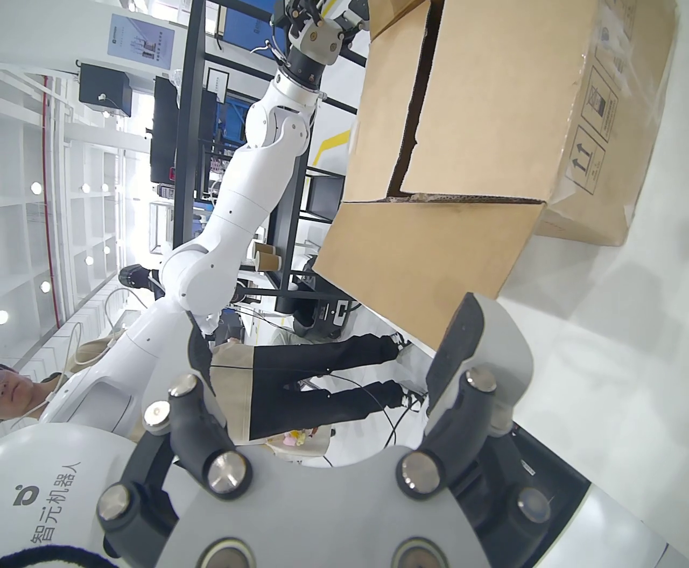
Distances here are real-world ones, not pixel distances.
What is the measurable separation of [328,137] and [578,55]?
2.450 metres

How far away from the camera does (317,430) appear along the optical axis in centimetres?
130.8

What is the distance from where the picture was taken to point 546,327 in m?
0.291

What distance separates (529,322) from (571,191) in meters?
0.197

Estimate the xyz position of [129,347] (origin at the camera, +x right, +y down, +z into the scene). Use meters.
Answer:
(-0.333, 0.105, 0.420)

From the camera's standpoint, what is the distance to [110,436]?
290 millimetres

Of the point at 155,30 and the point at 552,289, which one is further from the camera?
the point at 155,30

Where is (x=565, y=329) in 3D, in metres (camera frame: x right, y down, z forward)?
(0.258, 0.051, 0.273)

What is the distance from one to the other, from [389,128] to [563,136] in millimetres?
211

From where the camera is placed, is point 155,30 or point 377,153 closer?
point 377,153

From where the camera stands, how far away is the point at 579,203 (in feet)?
0.581

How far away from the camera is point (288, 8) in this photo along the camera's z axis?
326 mm

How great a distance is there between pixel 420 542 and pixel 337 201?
2068 mm

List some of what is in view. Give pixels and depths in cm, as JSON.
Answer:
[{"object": "box", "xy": [484, 96], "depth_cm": 19.1}, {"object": "desk", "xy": [592, 349], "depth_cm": 24.9}]

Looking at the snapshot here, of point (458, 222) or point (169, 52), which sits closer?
point (458, 222)

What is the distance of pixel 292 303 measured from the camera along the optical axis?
1650 millimetres

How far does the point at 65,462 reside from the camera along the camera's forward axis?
23.1 centimetres

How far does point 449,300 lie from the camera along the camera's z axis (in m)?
0.206
